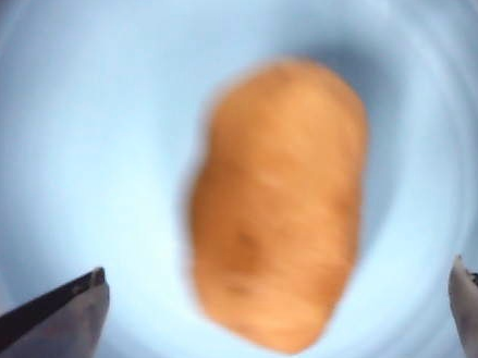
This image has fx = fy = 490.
Should the plate at (35, 145) go left or right if it is to be horizontally centred in this photo?
right

quick one: does the potato move right or left to get to the plate at (35, 145)?
left

Does the gripper undershoot the plate at (35, 145) with its fingertips when it advances 12 cm in its pointing direction?
no

To get the potato onto the plate at (35, 145), is the required image direction down or up?
up

